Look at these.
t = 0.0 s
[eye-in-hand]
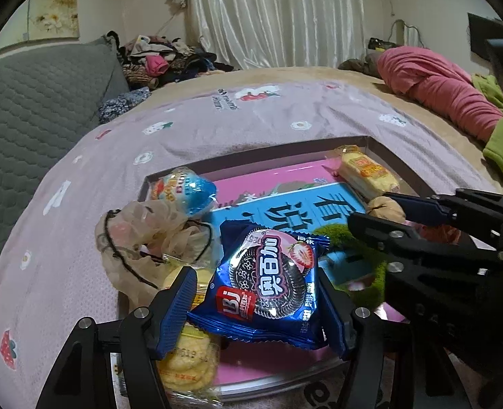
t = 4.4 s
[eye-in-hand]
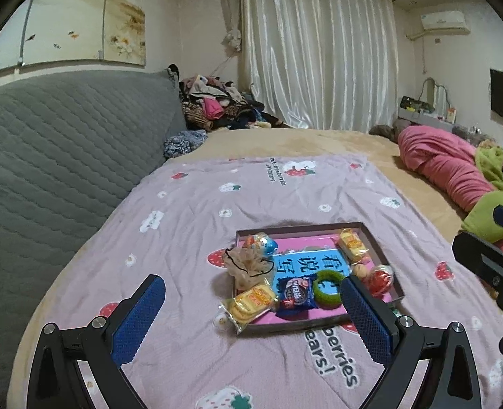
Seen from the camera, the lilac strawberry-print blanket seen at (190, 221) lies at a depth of 21.1 in.
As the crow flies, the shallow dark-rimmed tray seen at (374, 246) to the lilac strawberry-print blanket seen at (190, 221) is 17.9 in.
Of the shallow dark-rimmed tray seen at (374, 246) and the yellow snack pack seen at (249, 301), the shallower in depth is the yellow snack pack.
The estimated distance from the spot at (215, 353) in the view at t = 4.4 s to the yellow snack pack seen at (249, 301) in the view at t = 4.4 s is 3.9 in.
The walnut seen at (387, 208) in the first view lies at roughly 4.6 in from the camera.
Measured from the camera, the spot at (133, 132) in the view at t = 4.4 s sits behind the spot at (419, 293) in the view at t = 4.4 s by 22.6 in.
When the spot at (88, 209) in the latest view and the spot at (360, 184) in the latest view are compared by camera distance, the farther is the spot at (360, 184) in the latest view.
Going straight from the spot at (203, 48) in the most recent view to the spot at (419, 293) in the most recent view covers 113.5 in.
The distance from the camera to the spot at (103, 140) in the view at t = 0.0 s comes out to 17.4 in.
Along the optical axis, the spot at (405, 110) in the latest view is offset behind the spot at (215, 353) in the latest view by 74.8 in.
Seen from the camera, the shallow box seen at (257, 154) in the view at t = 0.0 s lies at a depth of 9.7 in.
